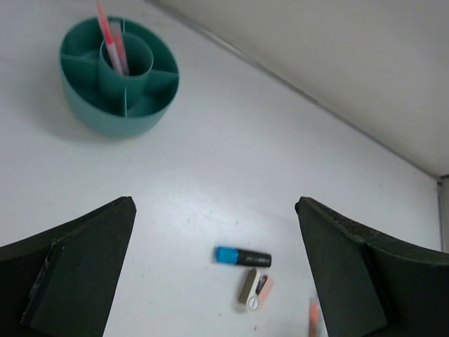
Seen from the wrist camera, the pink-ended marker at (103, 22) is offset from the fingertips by 0.135 metres left.
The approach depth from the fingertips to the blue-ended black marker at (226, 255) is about 0.092 metres.
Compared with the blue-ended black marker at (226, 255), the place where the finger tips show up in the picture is higher.
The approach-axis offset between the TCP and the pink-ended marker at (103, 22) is 0.249 metres.
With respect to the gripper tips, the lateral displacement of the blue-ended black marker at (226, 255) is 0.007 metres right.
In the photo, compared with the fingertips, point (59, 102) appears higher.
